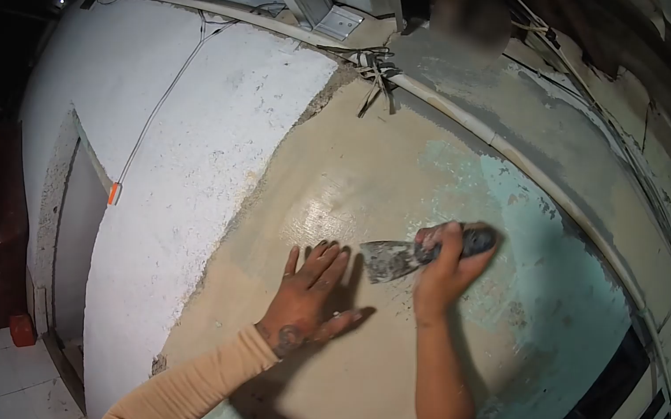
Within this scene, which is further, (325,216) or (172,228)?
(172,228)

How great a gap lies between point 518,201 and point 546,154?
4.30 inches

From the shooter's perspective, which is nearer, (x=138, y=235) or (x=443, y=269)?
(x=443, y=269)

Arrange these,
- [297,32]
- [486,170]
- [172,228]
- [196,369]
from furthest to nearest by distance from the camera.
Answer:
1. [172,228]
2. [297,32]
3. [486,170]
4. [196,369]

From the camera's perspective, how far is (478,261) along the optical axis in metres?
0.280

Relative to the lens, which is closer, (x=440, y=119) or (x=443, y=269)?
(x=443, y=269)

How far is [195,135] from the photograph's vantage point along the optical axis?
0.496 m

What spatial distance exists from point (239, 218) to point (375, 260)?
0.243m

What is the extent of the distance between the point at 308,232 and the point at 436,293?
22.1cm

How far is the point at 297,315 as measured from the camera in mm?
303

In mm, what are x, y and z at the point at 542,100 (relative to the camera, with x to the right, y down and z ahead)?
(381, -197, 359)

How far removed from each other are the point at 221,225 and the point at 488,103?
0.518m

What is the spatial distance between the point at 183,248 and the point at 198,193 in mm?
117

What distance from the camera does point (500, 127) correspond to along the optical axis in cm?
37.6

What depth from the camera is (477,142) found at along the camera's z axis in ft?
1.254

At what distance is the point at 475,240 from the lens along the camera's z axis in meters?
0.280

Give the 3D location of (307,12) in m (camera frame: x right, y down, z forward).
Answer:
(-0.047, -0.364, 0.405)

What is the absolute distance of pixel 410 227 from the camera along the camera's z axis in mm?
401

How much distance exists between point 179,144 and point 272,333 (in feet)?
1.455

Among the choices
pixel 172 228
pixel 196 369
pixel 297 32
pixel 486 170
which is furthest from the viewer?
pixel 172 228

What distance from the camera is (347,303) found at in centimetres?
41.7

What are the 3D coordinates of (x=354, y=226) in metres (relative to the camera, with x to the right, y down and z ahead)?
(0.030, 0.026, 0.416)

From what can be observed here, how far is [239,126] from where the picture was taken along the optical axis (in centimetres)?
47.1
